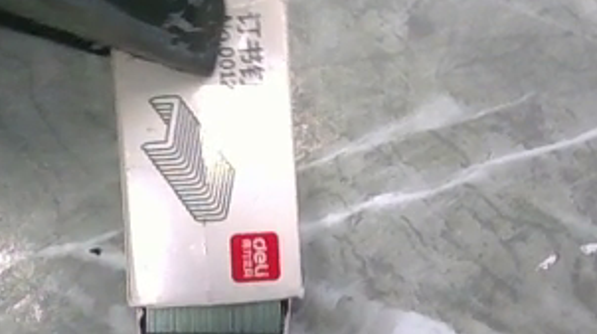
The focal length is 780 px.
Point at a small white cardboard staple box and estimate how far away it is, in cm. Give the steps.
Pixel: (206, 145)
Edges: (120, 155), (290, 145)
Size in pixels = √((290 − 120)² + (155 − 145)²) = 170 px
True size ≈ 3.0 cm
Depth = focal length × true size / size in pixels = 780 × 3.0 / 170 = 13.8 cm
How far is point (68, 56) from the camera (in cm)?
14.9
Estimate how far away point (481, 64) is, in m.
0.15
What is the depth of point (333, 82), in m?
0.15
